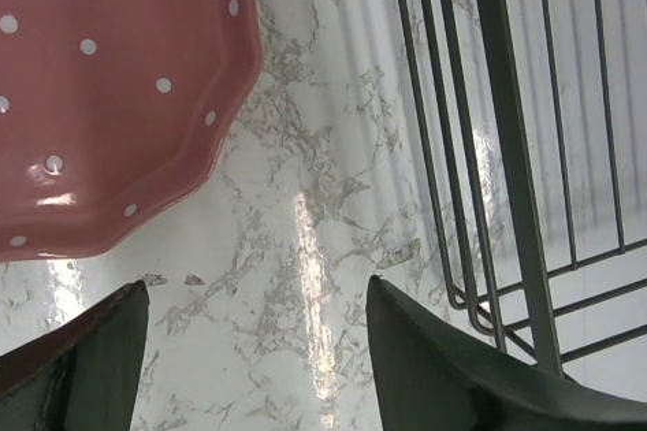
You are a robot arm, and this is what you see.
Q1. How far do I need to slide sideways to line up with the dish rack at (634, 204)? Give it in centimeters. Tell me briefly.
A1. 21.6 cm right to line up with the dish rack.

Q2. left/right distance from the fingertips to the pink plate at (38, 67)
Give it in centimeters. Tell me briefly.
A2. 8.8 cm left, more or less.

Q3. Along the direction of approach, how far does the dish rack lie ahead of the tips? Give it in centimeters. Tell me briefly.
A3. Looks like 12.3 cm.

